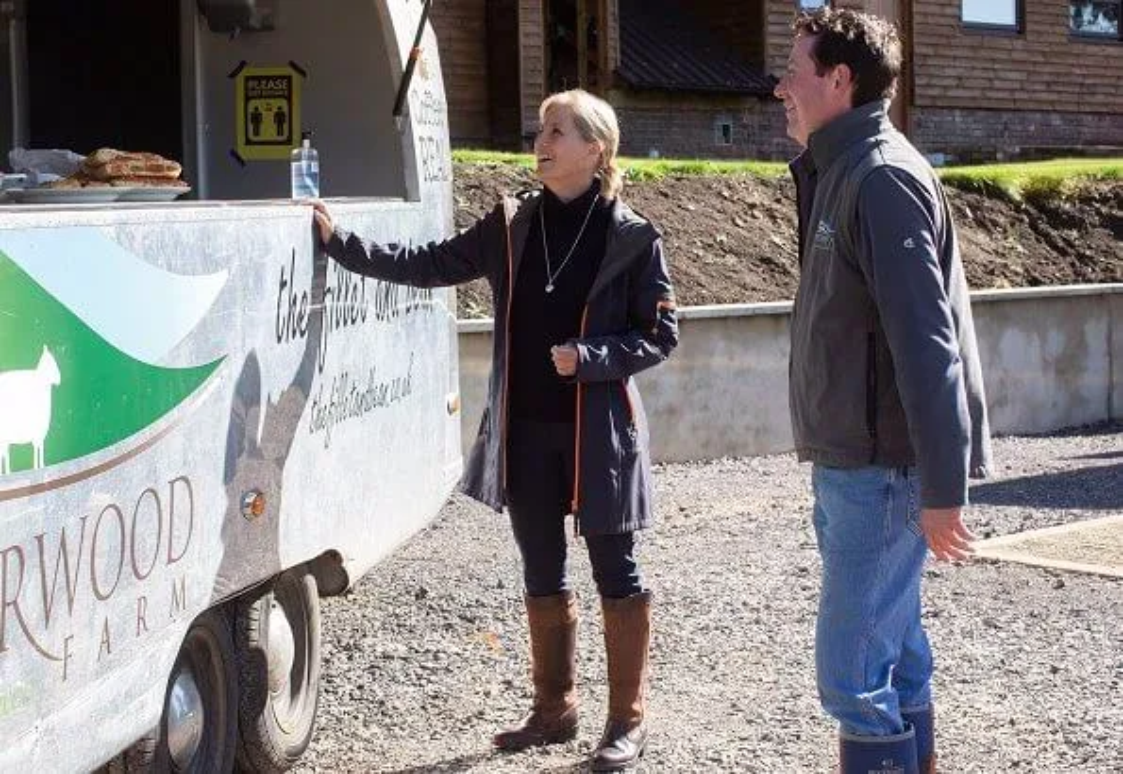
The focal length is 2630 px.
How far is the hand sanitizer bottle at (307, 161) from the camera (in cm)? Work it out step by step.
Endpoints: (305, 130), (305, 200)
True size ~ 23.2 cm
Size in the image = 200 - 130 = 70 px
Depth = focal length * true size / size in the image = 2630 * 23.2 / 70 = 871.7 cm
